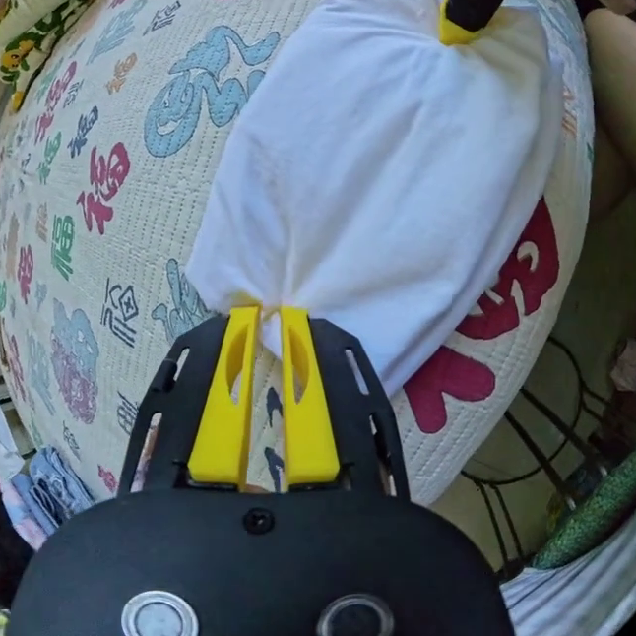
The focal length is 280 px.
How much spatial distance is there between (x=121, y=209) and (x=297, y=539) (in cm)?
25.4

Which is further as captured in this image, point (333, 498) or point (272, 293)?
point (272, 293)

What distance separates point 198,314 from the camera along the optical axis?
173mm

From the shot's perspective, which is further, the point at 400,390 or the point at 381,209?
the point at 400,390

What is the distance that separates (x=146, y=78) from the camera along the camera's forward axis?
0.537 ft

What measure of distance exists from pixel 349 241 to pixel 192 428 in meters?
0.099

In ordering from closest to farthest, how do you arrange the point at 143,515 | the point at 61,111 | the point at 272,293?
the point at 143,515, the point at 272,293, the point at 61,111

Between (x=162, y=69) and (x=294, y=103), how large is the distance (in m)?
0.174

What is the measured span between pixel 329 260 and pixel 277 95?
0.095 m

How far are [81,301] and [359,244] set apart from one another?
0.284 m

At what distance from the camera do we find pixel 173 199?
167 millimetres

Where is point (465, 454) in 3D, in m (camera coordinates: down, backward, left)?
(0.080, -0.144, -0.090)

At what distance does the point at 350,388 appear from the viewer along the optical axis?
0.283ft

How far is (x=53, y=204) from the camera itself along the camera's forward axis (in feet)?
0.748

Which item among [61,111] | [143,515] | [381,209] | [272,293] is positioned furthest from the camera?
[61,111]

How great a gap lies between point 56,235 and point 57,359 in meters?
0.166

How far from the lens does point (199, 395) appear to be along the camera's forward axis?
0.076 metres

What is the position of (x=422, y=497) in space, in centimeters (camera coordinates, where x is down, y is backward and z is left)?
(11.3, -15.1, -7.1)

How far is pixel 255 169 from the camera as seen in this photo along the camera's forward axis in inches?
5.06

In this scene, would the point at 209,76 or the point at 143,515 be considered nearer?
the point at 143,515

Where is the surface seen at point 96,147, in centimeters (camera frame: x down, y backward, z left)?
(-18.1, -19.0, 22.3)

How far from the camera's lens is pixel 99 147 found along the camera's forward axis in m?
0.188

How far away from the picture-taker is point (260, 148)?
125 millimetres
